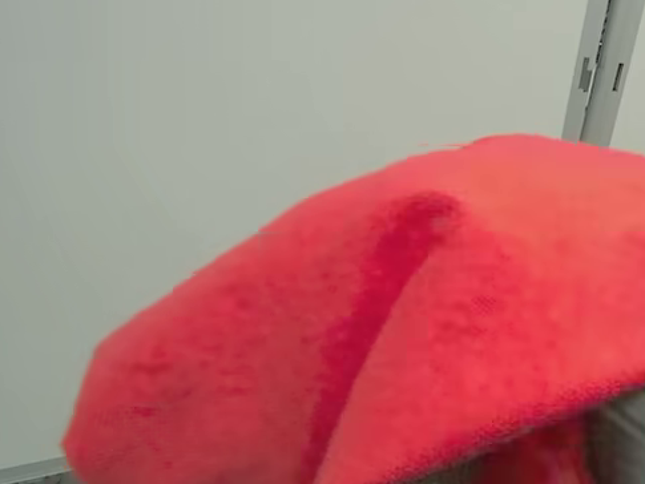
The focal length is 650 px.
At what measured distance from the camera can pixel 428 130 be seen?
689 mm

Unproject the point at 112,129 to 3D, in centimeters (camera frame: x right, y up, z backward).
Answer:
(-16.6, 9.2, -60.3)

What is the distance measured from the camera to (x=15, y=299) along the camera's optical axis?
64.1cm

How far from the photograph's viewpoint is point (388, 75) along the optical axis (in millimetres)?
650

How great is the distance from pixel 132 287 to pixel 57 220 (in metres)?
0.088

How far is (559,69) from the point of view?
0.704 m

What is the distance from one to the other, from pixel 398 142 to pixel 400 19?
0.122m

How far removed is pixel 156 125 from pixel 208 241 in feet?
0.389

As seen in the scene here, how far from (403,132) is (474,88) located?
9.1 centimetres

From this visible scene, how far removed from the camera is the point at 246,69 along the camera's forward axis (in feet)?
2.007

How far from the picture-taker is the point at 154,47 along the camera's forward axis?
583mm

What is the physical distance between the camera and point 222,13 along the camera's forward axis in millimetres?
586

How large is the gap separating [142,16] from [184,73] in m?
0.052

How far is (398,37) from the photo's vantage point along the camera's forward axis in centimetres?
63.7

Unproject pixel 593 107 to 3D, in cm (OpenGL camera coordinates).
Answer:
(32.5, 16.9, -74.7)

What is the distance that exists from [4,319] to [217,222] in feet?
0.633

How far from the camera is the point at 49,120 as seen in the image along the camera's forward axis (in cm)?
58.7

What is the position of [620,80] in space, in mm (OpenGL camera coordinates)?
(355, 201, -735)
